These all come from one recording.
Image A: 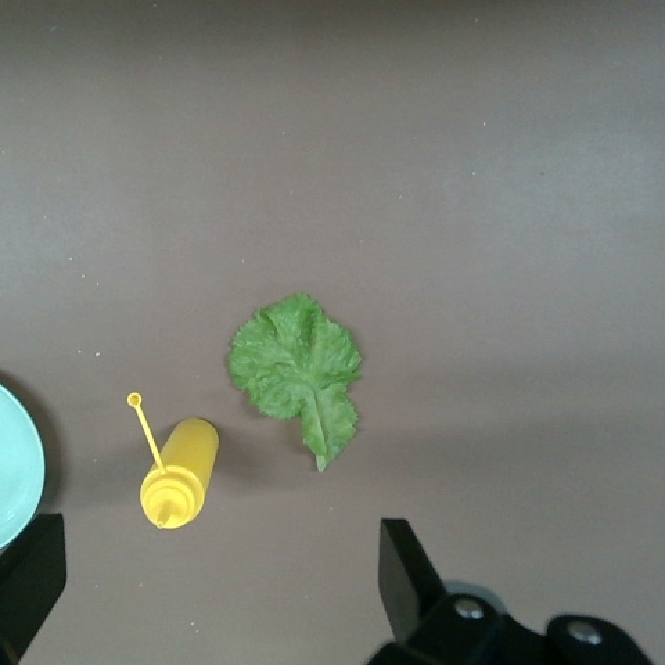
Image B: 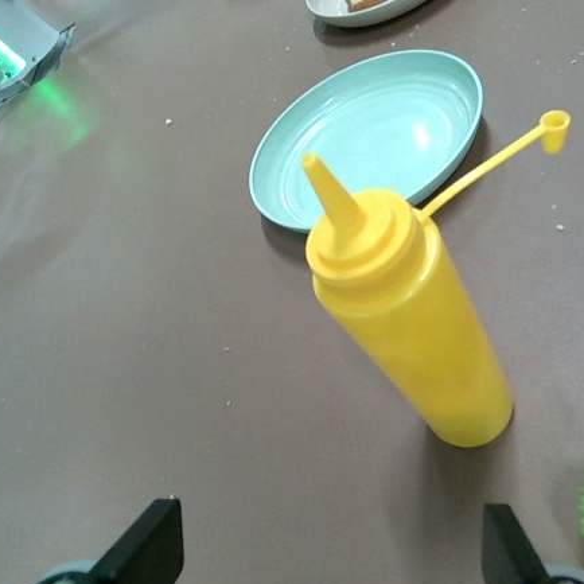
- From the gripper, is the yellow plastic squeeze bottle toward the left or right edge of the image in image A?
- Left.
